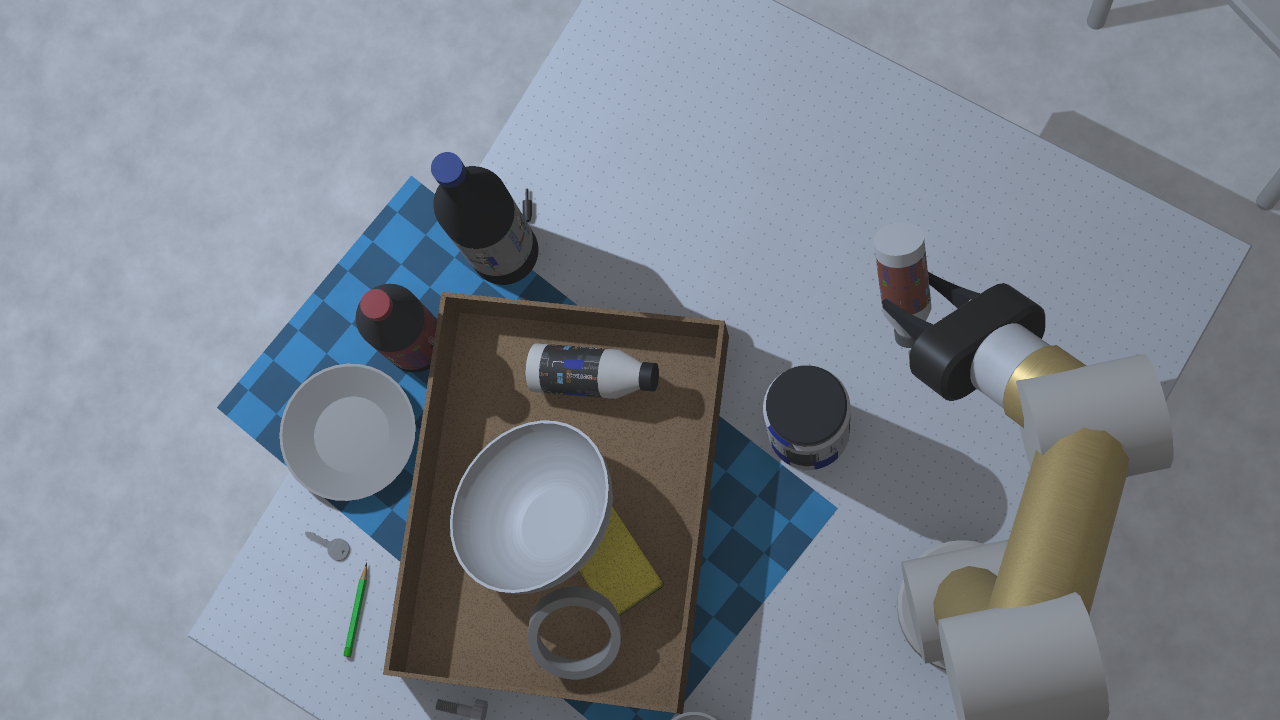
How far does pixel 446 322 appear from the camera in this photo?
192.5 cm

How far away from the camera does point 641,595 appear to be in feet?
6.133

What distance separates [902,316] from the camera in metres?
1.687

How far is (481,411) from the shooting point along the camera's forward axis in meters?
1.954

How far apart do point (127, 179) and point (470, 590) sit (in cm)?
132.4

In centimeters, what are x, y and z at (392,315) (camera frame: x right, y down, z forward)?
(-24.9, -4.5, 182.5)

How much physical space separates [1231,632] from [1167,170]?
0.697 meters

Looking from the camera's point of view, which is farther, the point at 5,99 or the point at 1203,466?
the point at 5,99

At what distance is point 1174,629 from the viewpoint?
2622mm

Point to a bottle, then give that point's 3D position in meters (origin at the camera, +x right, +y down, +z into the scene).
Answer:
(903,273), at (0.243, -0.080, 1.679)

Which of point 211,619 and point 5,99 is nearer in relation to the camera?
point 211,619

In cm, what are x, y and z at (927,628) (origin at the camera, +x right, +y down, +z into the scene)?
(27.3, 25.5, 172.5)

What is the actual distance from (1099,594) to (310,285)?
1.293m

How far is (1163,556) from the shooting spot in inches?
104.09

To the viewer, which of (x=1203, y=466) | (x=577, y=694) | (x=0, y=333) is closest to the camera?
(x=577, y=694)

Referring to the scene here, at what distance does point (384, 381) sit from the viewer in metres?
1.956

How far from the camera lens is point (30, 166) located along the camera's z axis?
2.962 metres

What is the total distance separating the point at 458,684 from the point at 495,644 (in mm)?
87
